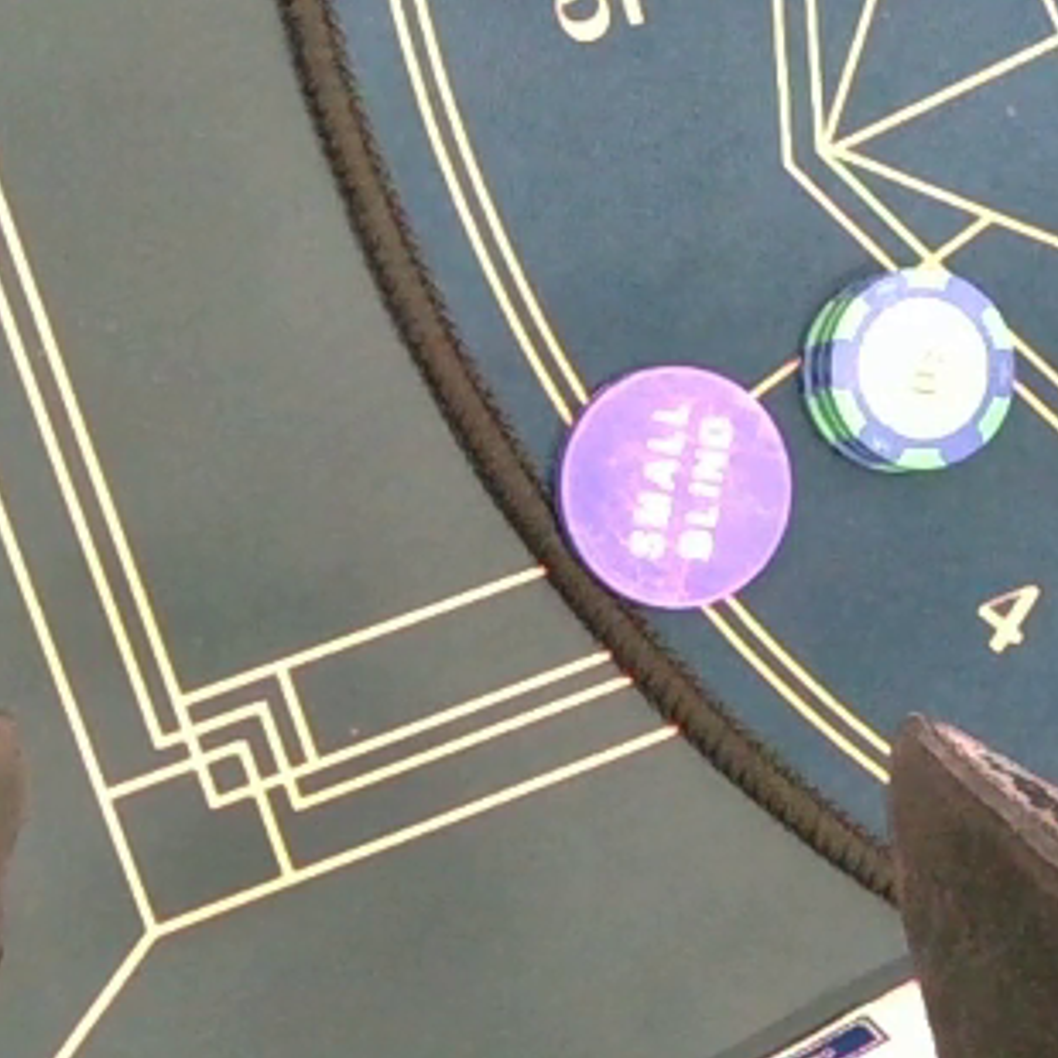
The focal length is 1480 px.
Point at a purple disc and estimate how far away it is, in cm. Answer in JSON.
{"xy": [676, 470], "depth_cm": 28.9}
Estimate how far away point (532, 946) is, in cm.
29.3
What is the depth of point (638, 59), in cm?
29.1
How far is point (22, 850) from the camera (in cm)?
27.4
